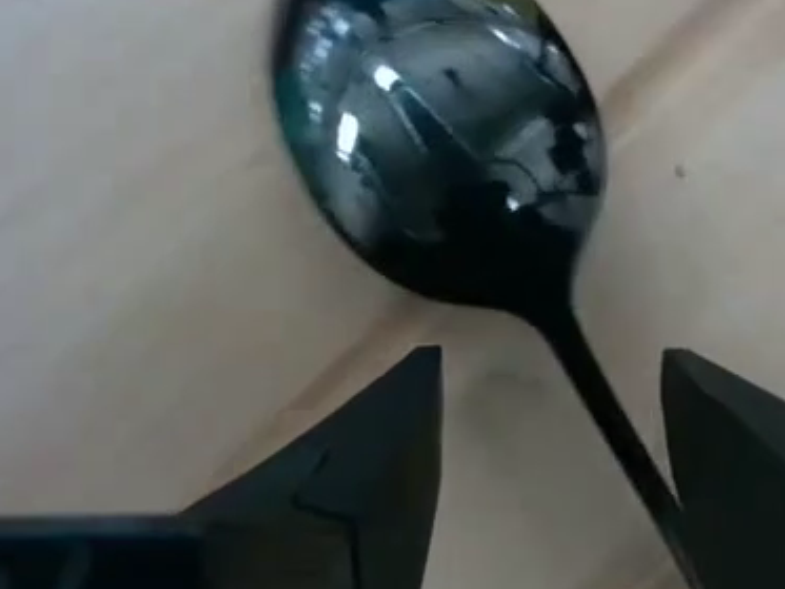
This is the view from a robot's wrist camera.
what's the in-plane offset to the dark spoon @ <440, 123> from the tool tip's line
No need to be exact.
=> 2 centimetres to the left, then 4 centimetres up
